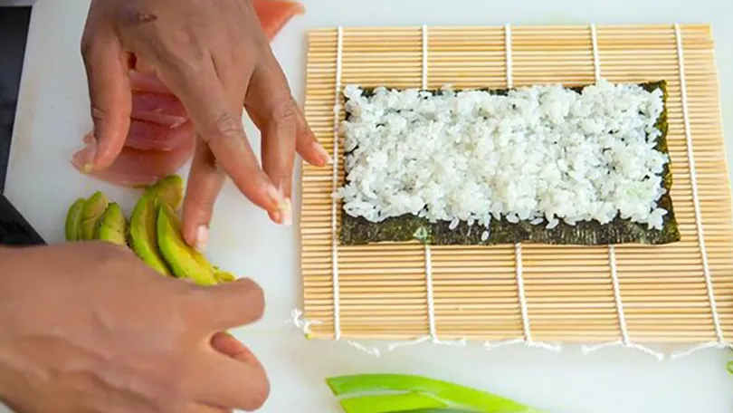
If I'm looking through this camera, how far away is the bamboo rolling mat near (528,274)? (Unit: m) It's roughly 0.710m from the lens.
